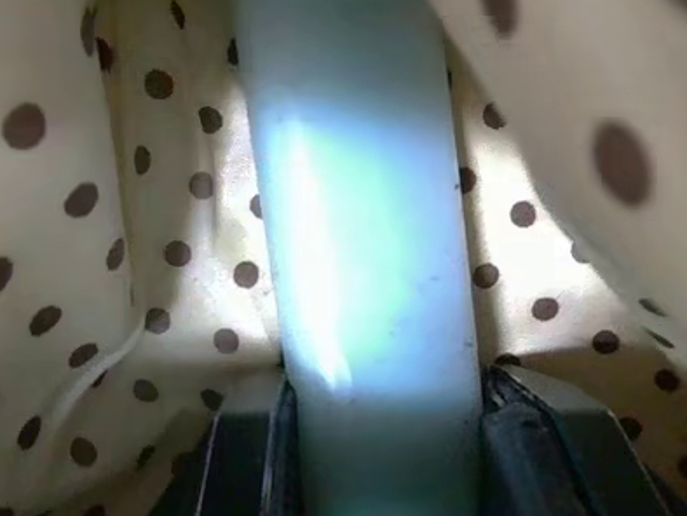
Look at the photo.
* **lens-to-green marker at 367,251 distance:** 81 millimeters
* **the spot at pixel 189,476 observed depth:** 68 millimeters
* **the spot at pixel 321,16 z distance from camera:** 79 millimeters
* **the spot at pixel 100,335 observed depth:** 85 millimeters
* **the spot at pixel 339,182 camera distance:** 81 millimeters
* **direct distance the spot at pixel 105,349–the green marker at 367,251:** 36 millimeters
